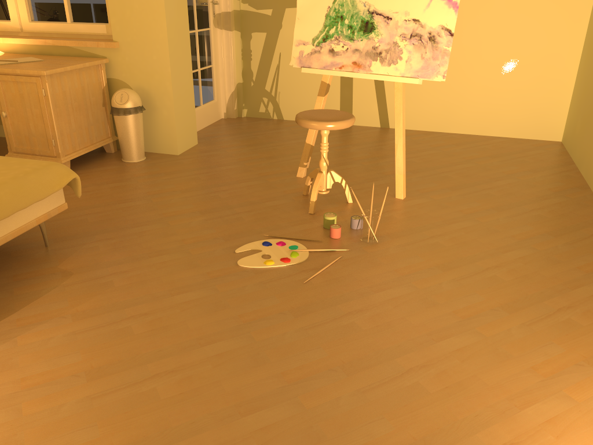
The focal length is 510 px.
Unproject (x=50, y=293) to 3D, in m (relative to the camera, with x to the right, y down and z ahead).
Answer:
(-1.07, 0.31, 2.24)

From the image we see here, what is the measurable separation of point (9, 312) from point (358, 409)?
4.83 feet

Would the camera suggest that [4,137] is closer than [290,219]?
No

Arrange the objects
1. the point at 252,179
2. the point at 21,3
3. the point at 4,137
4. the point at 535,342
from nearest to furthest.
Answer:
the point at 535,342
the point at 252,179
the point at 21,3
the point at 4,137

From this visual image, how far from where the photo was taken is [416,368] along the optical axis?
182 cm

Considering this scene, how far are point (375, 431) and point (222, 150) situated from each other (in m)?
3.03

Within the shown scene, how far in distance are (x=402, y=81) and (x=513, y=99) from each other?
1943 mm

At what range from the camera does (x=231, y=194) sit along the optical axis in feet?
10.9

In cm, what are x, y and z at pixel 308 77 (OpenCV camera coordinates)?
(12, -139, 495)

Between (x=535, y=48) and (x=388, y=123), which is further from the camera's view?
(x=388, y=123)

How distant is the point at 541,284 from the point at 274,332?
4.13 feet

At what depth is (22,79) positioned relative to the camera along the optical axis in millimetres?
3388

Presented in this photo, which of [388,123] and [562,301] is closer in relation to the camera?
[562,301]

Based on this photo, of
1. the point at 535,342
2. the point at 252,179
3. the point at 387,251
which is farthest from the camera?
the point at 252,179

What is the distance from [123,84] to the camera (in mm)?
3975

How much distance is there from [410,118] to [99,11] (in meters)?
2.81

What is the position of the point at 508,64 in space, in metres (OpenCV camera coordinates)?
(1.82, -1.36, 4.40)

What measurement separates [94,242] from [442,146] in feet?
9.60

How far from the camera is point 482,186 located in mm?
3485

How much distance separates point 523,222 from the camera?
9.69ft

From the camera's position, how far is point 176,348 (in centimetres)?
191

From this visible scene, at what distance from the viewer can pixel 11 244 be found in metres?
2.66

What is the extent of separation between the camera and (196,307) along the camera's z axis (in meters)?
2.16
